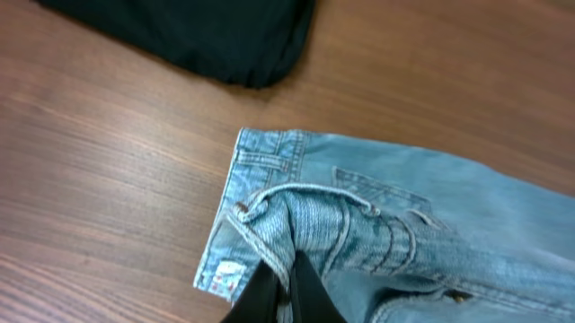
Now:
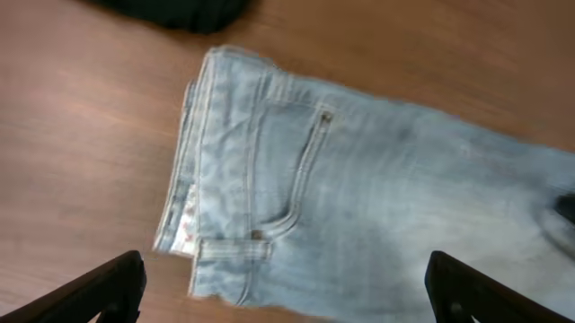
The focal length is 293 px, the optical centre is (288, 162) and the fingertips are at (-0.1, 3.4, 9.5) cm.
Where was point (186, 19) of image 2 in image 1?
[243, 77]
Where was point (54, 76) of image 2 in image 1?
[130, 118]
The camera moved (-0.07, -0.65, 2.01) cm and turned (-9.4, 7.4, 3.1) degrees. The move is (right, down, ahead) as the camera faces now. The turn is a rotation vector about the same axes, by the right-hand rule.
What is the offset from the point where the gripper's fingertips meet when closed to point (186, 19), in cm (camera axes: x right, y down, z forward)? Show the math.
Same point in image 1: (243, 77)
Lens distortion: small
Without the rotation = (243, 77) rotated by (9.4, -7.4, -3.1) degrees = (192, 22)
Disparity in x = 192 - 186 = 6 px, too small to triangulate
Depth by eye ~ 22.5 cm
Right of the camera = (x - centre x) * depth / focal length = (186 - 288) * 22.5 / 293 = -7.8 cm
Down from the camera = (y - centre y) * depth / focal length = (19 - 162) * 22.5 / 293 = -11.0 cm
From the fingertips = (right, down, depth) - fingertips = (-7.8, -11.0, 22.5) - (-0.1, 3.4, 9.5) = (-7.7, -14.4, 13.0) cm
Between the fingers? no
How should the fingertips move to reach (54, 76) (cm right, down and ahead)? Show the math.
Same point in image 1: (130, 118)
Lens distortion: small, but there's too little parallax to triangulate reliably
Depth by eye ~ 23.2 cm
Right of the camera ~ -18.8 cm
Down from the camera ~ -6.9 cm
From the fingertips = (right, down, depth) - fingertips = (-18.8, -6.9, 23.2) - (-0.1, 3.4, 9.5) = (-18.7, -10.3, 13.7) cm
Between the fingers? no
